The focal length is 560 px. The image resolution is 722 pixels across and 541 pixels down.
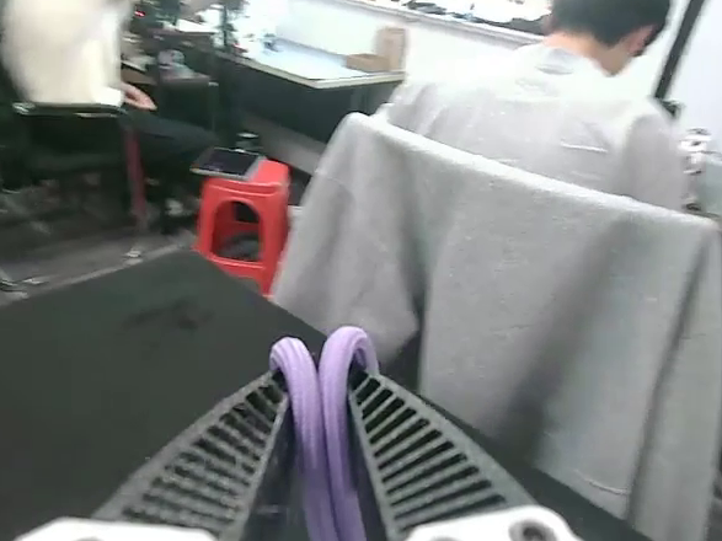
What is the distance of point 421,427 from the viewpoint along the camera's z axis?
0.106 m

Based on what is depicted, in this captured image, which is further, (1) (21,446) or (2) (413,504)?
(1) (21,446)

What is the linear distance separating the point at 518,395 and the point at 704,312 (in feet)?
0.742

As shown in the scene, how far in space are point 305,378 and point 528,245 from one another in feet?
1.789

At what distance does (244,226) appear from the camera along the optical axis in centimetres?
200.2

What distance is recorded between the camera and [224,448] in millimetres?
101

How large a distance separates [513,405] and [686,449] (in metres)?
0.190

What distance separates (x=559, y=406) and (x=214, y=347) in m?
0.426

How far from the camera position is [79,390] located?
1.871 feet

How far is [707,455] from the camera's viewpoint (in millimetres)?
616

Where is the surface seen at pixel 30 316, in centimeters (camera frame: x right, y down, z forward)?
(-39.0, 5.4, 65.8)

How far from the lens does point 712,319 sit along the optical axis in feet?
1.897

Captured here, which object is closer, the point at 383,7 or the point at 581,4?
the point at 581,4

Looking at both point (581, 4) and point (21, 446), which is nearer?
point (21, 446)

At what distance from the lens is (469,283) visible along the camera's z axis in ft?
2.213

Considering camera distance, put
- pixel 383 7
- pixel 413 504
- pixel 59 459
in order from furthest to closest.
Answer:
pixel 383 7, pixel 59 459, pixel 413 504

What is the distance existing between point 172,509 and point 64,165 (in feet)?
6.497

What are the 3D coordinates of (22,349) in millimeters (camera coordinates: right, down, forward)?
(-370, 87, 610)

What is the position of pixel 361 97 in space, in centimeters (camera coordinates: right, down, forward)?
(0.0, -75.1, 241.2)

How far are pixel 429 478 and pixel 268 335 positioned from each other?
1.978 ft

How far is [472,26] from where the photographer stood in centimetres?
238.6

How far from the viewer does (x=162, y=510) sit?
0.284 ft

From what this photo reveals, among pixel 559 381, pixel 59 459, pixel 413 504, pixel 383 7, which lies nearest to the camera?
pixel 413 504
